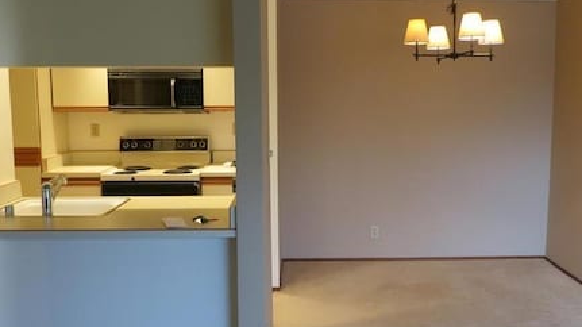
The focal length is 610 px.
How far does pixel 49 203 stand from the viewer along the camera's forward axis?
3.25 m

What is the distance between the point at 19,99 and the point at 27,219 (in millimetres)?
2175

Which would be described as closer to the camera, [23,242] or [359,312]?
[23,242]

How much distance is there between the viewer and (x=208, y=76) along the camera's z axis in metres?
5.11

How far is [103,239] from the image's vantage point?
2904 millimetres

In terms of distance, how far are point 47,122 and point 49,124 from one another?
3 centimetres

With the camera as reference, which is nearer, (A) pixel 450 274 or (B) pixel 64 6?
(B) pixel 64 6

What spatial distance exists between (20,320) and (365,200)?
125 inches

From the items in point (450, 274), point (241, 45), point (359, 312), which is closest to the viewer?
point (241, 45)

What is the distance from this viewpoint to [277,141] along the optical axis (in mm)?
4754

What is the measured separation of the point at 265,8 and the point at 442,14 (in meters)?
2.56

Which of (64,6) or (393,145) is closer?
(64,6)

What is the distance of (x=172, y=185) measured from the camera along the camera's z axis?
195 inches

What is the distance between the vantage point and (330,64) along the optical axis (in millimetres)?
5325

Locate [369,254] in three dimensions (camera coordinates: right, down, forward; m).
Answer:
(0.72, 0.84, 5.58)

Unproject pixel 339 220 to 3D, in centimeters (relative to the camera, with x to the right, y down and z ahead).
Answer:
(44, 52, 552)

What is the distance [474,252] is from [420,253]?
51 centimetres

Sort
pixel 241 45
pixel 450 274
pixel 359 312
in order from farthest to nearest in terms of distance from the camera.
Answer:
1. pixel 450 274
2. pixel 359 312
3. pixel 241 45

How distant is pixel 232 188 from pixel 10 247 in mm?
2177

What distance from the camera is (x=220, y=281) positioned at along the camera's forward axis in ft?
9.82

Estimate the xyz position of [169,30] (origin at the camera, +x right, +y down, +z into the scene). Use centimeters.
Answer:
(-57, -62, 291)

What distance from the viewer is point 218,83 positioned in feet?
16.8

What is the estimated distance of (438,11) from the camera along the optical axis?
526 cm
